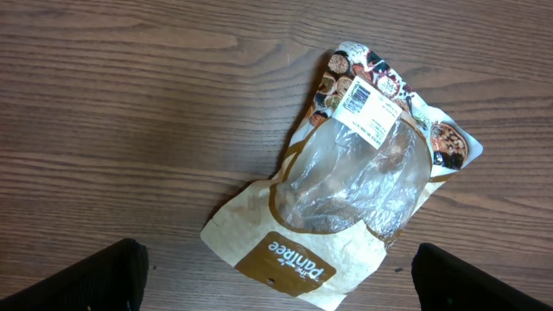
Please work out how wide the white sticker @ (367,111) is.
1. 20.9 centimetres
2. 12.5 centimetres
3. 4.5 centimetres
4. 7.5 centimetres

3

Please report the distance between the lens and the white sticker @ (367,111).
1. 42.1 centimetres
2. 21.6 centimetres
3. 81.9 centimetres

2

